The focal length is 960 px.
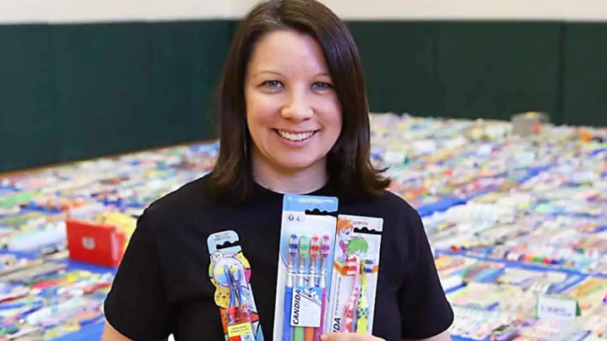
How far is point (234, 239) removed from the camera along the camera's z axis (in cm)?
150

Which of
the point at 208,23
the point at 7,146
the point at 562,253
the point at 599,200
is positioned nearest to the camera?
the point at 562,253

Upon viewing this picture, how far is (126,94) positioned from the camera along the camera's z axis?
9.34m

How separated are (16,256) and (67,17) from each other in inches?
170

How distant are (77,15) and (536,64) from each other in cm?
433

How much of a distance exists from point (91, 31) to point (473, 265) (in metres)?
5.49

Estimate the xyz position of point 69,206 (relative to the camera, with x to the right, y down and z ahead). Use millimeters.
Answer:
(-1415, 220, 5856)

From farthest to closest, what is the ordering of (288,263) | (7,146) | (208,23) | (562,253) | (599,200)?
(208,23), (7,146), (599,200), (562,253), (288,263)

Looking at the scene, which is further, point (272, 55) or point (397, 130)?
point (397, 130)

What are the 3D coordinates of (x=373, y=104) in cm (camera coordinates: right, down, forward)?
(77, -72, 1045)

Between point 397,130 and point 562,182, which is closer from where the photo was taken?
point 562,182

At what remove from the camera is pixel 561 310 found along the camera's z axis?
3670 mm

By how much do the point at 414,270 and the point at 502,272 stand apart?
9.31 ft

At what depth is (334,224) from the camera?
1.45 meters

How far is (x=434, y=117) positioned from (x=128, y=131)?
10.2 feet

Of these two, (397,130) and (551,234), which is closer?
(551,234)

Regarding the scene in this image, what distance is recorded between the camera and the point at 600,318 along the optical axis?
3.65m

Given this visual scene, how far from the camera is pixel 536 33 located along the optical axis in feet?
30.0

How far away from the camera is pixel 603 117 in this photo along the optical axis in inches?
356

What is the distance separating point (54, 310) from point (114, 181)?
2.93 m

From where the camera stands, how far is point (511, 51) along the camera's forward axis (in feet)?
30.6

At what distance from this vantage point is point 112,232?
14.9 ft

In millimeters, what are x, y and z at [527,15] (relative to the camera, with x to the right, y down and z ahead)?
(2161, -1496, 9201)
